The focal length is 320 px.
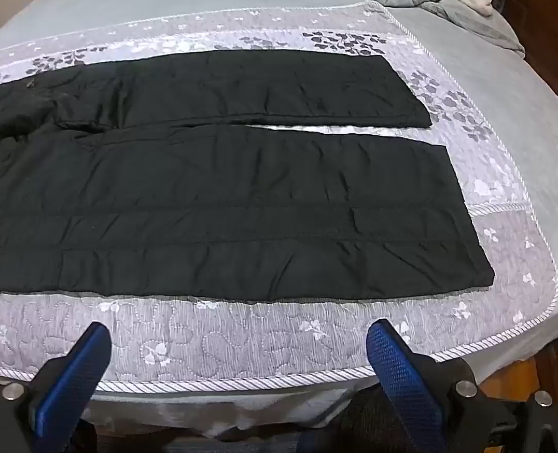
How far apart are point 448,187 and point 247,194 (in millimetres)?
251

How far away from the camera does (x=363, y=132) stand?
15.65 inches

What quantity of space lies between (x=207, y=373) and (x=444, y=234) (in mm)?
280

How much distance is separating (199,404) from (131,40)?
0.67 meters

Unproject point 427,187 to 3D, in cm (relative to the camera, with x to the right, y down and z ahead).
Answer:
(17.9, -4.7, 35.3)

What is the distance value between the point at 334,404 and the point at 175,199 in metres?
0.28

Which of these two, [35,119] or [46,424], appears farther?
[35,119]

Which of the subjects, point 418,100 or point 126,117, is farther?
point 418,100

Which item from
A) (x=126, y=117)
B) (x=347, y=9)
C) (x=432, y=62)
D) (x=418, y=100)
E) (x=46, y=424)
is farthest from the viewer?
(x=347, y=9)

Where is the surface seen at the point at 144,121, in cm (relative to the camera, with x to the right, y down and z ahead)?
(-16.5, -13.5, 36.0)

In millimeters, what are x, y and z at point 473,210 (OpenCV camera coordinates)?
(251, -21, 354)

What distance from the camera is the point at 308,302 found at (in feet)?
0.92

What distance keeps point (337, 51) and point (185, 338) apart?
1.844 ft

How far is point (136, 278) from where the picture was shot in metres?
0.26

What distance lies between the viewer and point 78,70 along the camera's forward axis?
0.42 m

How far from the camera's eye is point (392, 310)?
0.926 feet

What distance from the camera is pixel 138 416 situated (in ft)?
0.94

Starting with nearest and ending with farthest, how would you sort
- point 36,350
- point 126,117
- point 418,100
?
point 36,350, point 126,117, point 418,100

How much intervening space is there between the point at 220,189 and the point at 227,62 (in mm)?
263

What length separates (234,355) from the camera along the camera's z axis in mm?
249

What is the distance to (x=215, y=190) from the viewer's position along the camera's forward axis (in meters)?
0.31

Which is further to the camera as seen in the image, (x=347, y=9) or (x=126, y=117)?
(x=347, y=9)

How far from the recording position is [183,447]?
21.47 inches
